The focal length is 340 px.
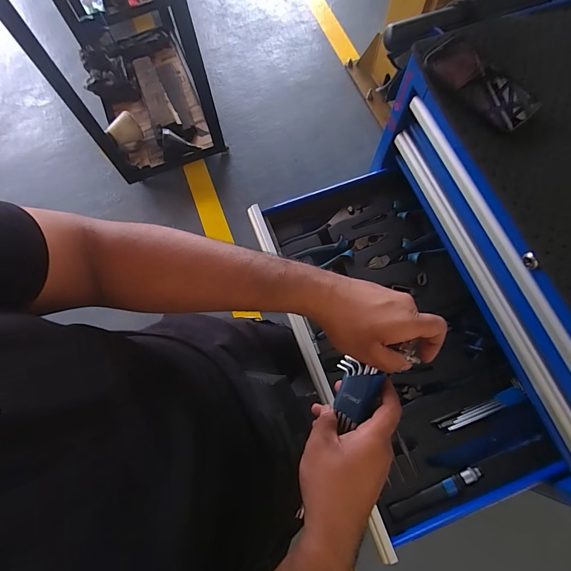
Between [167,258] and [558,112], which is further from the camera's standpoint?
[558,112]

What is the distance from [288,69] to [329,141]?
1.844 ft

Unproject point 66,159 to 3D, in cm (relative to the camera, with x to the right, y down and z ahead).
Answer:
(-110.7, -63.6, 169.8)

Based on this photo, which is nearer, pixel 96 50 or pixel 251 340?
pixel 251 340

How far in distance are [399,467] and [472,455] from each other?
12.4cm

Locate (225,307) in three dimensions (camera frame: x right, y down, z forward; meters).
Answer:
(-0.061, 0.023, 0.343)

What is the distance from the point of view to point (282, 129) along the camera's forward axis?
166.5cm

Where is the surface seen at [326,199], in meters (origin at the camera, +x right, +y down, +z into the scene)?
(0.083, -0.172, 0.673)

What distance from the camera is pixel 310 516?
28.4 cm

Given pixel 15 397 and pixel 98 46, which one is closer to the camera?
pixel 15 397

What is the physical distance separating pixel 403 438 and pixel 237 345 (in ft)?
1.008

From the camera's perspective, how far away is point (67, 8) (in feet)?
4.940

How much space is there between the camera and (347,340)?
0.329 metres

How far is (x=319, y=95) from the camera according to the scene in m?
1.769

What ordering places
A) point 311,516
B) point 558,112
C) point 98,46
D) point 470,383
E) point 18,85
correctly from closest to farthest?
point 311,516
point 558,112
point 470,383
point 98,46
point 18,85

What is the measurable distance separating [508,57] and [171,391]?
2.041ft

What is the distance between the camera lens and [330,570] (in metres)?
0.263

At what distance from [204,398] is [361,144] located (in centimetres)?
158.3

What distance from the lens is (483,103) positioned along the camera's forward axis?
0.450m

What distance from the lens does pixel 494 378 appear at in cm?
58.3

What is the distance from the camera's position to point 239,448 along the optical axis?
0.353 meters

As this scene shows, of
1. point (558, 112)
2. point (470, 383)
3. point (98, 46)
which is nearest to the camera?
point (558, 112)

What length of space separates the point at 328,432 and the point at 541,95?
0.526 m
